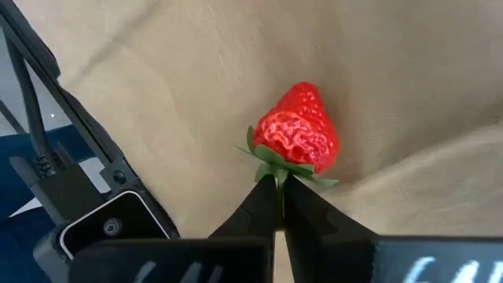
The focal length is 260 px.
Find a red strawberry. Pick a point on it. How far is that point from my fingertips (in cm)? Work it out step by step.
Where the fingertips would meet: pixel (281, 185), depth: about 10.9 cm
Red strawberry: pixel (295, 130), depth: about 10.0 cm
Forward = object depth - fingertip depth = 10.0 - 10.9 = -0.9 cm
Right of the fingertips: about 0.5 cm
Down from the fingertips: about -2.3 cm
Total distance = sqrt(forward^2 + right^2 + down^2) = sqrt((-0.9)^2 + 0.5^2 + (-2.3)^2) = 2.5 cm
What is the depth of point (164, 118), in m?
0.137
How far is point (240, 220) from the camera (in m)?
0.067
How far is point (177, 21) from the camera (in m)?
0.119
